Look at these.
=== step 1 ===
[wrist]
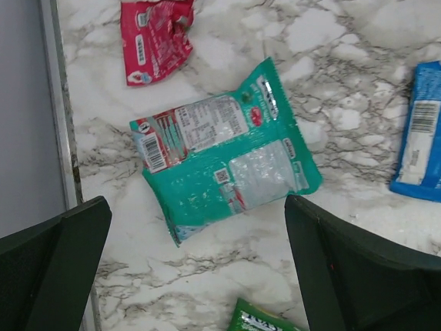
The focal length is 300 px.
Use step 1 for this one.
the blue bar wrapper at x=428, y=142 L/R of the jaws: Right.
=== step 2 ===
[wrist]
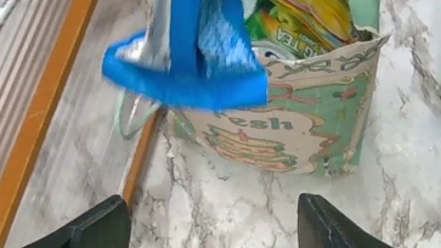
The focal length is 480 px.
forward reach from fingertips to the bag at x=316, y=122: 15.5cm.
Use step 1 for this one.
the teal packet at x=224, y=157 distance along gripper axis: 10.2cm.
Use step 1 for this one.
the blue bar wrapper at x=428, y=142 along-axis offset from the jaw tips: 11.7cm.
